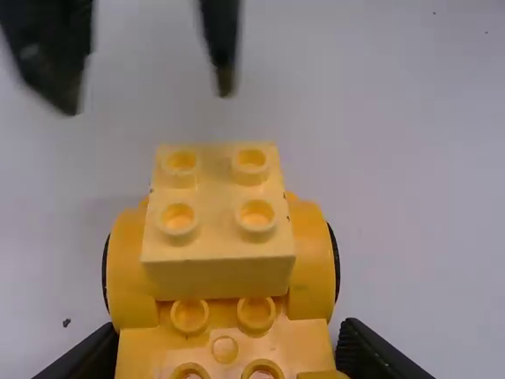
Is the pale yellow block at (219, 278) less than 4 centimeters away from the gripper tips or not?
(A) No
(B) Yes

(B) Yes

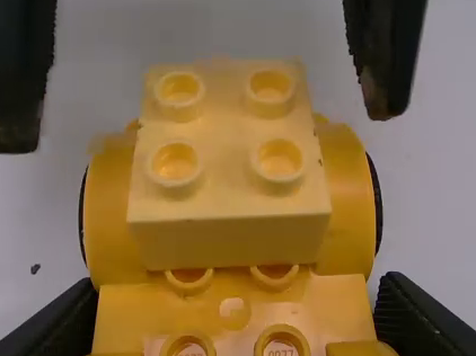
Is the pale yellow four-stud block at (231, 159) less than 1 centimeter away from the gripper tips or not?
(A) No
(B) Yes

(A) No

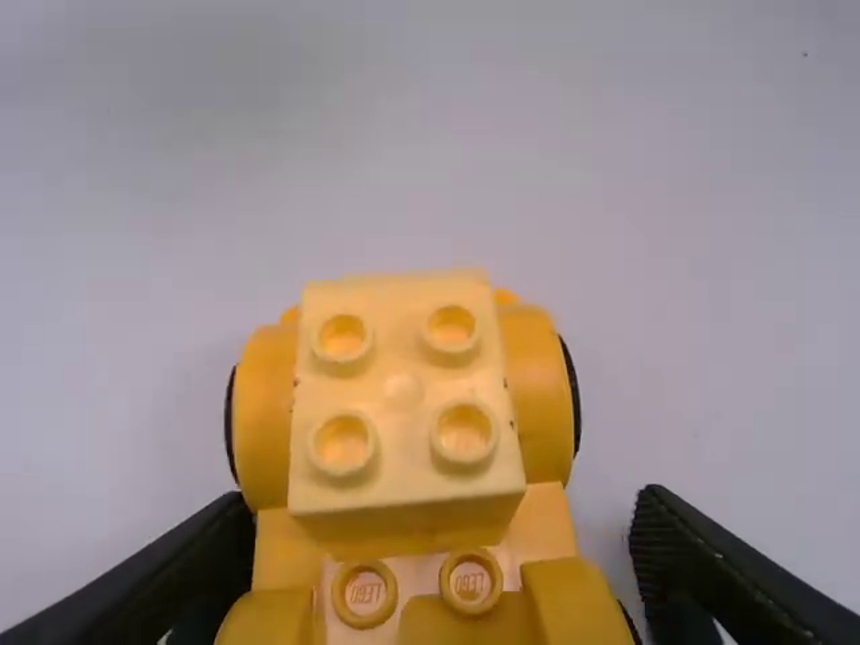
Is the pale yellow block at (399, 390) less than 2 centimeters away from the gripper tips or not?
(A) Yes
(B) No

(B) No

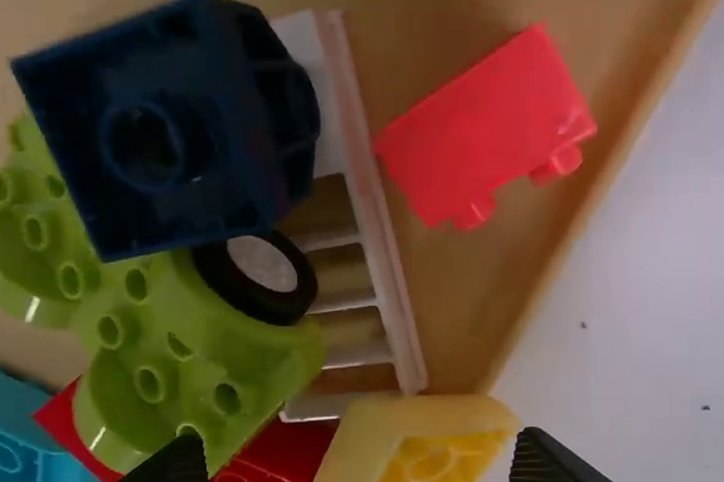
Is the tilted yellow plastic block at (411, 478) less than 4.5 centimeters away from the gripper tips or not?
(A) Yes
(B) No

(A) Yes

